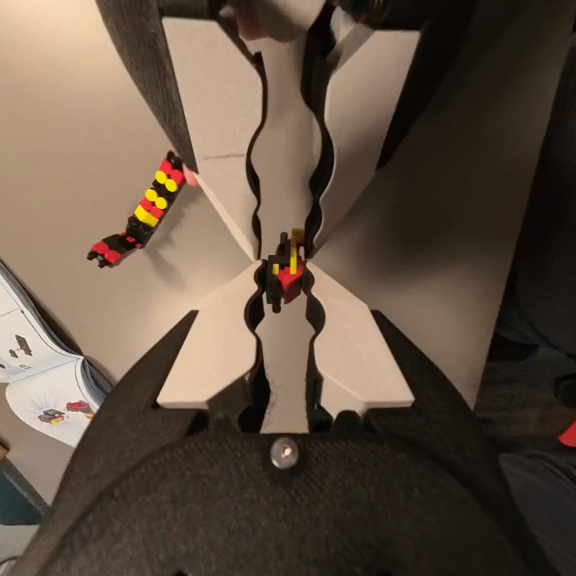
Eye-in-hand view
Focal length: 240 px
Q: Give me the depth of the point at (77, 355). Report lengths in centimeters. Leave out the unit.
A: 24.2
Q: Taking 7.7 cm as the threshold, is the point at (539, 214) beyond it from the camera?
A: Yes.
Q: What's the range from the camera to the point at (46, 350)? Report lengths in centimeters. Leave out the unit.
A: 23.0
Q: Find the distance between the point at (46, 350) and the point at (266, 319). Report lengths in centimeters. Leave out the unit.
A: 21.3
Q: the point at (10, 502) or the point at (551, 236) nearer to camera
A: point at (551, 236)
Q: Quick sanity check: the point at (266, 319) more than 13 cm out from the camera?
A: Yes.
